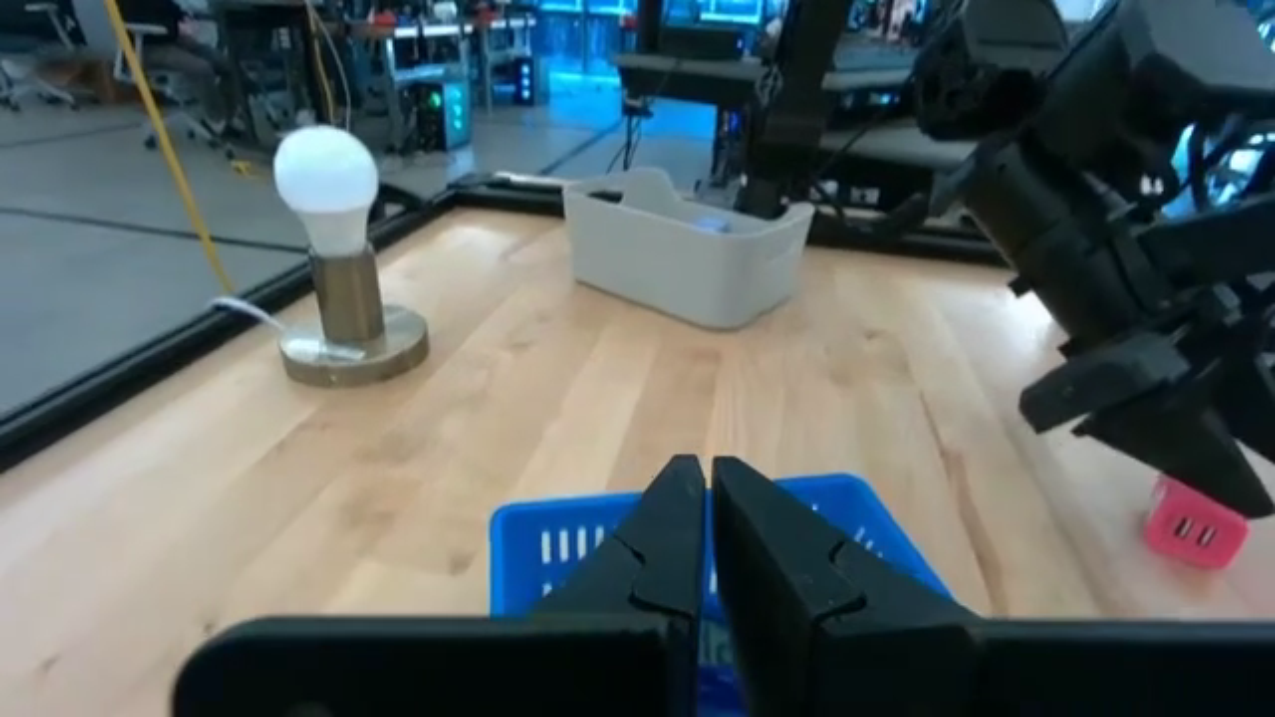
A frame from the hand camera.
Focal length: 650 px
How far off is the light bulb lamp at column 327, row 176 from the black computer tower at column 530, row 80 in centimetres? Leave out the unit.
496.9

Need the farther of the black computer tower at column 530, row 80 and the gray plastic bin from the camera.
black computer tower

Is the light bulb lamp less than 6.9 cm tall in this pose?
Nope

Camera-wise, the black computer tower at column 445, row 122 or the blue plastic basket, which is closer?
blue plastic basket

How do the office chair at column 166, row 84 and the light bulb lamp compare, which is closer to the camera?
light bulb lamp

